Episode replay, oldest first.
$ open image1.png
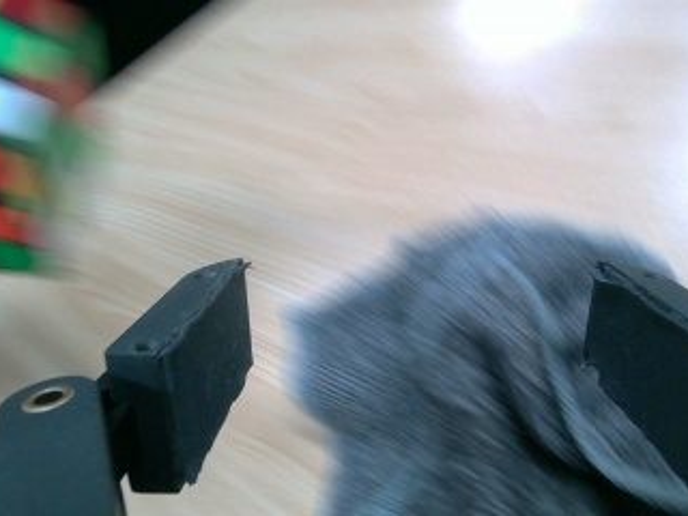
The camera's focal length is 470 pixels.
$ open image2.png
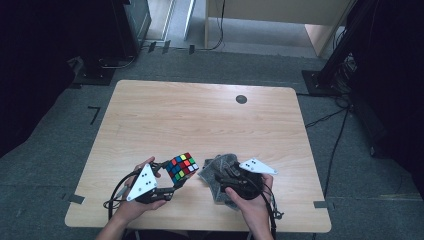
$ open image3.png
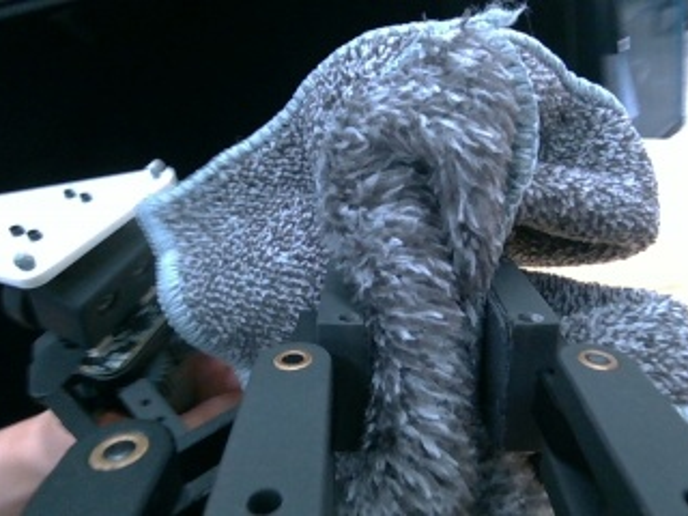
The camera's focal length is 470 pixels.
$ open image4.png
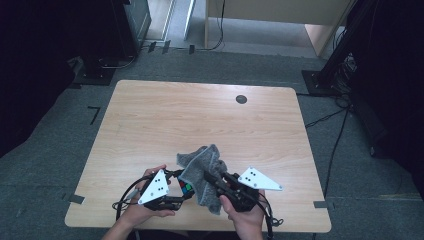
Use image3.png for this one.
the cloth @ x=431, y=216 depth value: 83 millimeters
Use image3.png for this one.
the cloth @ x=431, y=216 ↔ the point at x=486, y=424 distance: 38 millimeters
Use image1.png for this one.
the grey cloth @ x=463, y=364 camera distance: 183 millimeters
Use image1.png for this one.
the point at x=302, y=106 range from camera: 375 millimeters
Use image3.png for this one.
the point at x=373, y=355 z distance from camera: 81 millimeters
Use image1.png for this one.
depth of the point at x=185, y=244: 306 millimeters
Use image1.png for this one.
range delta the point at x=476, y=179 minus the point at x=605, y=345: 171 millimeters
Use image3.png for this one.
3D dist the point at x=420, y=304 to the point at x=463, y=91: 39 millimeters
